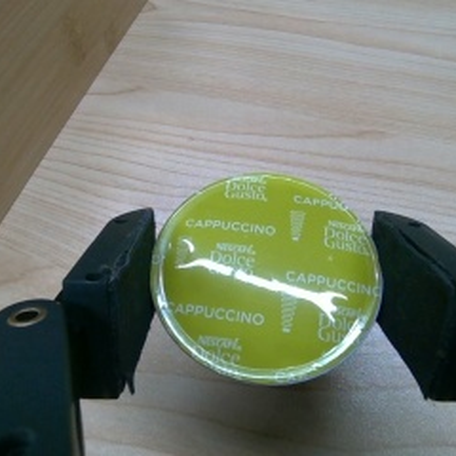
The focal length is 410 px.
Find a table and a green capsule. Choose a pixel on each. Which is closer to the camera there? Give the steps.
Table: at (443, 114), depth ≈ 17.7 cm
Green capsule: at (265, 278), depth ≈ 8.1 cm
Comparison: 8.1 < 17.7
Closer: green capsule
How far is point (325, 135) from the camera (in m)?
0.18
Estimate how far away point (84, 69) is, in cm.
19.6
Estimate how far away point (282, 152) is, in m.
0.17
